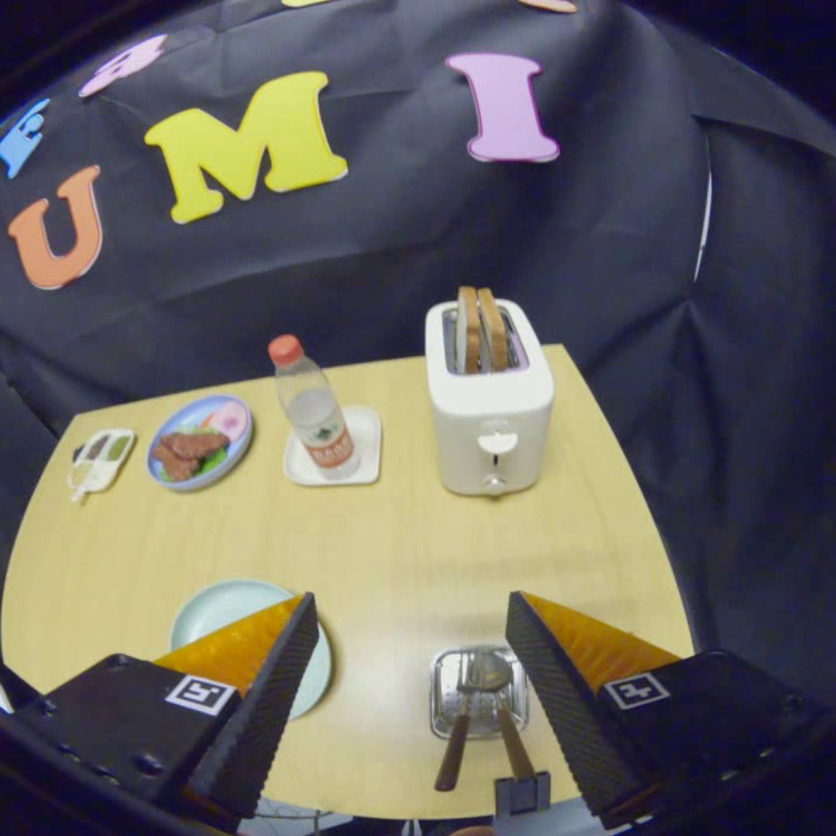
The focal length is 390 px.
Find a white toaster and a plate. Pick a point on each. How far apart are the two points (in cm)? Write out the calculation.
White toaster: pixel (491, 406), depth ≈ 33.7 cm
Plate: pixel (231, 599), depth ≈ 36.5 cm
Gap across the image ≈ 37.0 cm
Depth gap = 36.5 − 33.7 = 2.8 cm
Straight-line distance = √(gap across the image² + depth gap²) = √(37.0² + 2.8²) = 37.1 cm
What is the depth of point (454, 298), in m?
0.684
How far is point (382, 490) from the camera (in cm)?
47.7
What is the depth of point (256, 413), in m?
0.611
